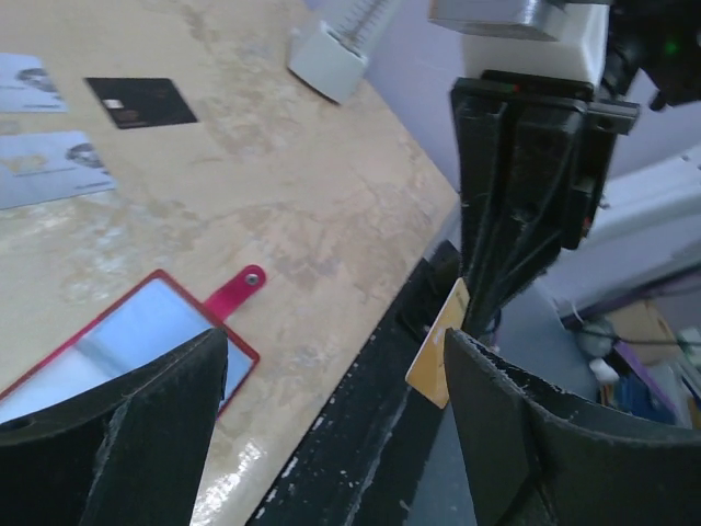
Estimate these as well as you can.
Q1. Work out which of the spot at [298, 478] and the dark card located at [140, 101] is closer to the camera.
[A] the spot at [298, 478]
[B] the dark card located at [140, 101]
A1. [A]

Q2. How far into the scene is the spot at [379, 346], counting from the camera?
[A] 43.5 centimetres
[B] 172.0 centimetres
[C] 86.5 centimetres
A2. [A]

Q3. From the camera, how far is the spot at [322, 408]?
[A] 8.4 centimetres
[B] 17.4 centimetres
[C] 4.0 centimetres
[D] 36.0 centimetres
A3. [D]

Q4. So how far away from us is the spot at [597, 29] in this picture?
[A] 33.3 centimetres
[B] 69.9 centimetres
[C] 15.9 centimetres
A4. [C]

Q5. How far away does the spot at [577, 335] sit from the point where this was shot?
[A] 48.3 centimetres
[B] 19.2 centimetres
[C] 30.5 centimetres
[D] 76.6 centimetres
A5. [D]

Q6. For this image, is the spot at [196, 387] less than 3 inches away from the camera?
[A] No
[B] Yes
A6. [A]

